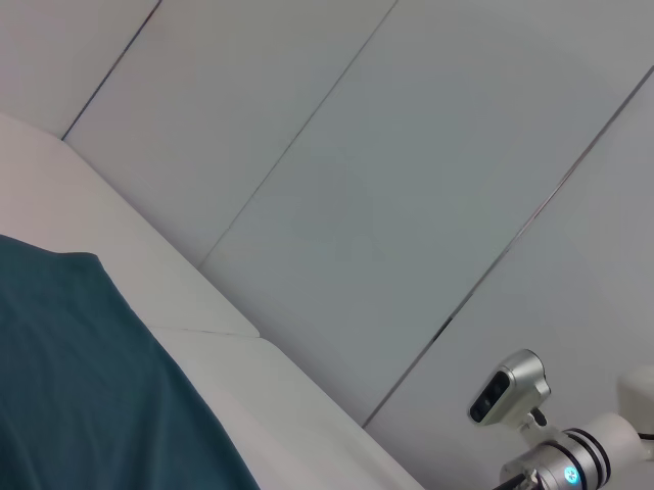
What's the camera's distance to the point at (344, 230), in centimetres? 95.0
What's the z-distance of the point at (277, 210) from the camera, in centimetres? 99.5
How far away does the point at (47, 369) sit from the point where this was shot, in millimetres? 476
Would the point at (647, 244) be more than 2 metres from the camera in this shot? no
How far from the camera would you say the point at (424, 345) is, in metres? 0.888
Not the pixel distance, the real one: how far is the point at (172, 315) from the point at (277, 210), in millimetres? 297
